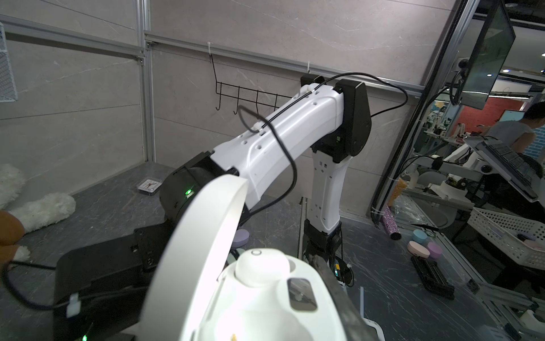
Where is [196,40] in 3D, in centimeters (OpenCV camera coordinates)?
(-27.7, -41.0, 69.2)

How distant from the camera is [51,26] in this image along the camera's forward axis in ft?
1.545

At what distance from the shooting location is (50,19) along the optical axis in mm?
478

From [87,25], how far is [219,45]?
1.231 ft

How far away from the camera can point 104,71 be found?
630 mm

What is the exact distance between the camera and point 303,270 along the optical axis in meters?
0.074

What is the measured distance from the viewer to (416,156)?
666mm

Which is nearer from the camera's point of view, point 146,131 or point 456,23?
point 456,23

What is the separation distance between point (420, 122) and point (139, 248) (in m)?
0.783

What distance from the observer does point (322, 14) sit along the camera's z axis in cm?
60.9

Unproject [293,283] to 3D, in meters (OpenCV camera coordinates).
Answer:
(0.008, 0.041, 0.069)

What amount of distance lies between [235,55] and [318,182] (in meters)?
0.536

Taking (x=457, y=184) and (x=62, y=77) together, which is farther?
(x=457, y=184)

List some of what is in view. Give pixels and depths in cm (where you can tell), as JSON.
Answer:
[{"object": "dark socket", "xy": [301, 295], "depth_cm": 6.4}, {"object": "white earbud", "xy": [261, 266], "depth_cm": 7.3}, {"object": "raised lid", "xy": [200, 236]}]

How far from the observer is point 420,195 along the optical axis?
1.059 m

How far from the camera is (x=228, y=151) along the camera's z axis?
0.674ft

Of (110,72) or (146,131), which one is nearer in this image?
(110,72)

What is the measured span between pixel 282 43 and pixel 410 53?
41.1cm
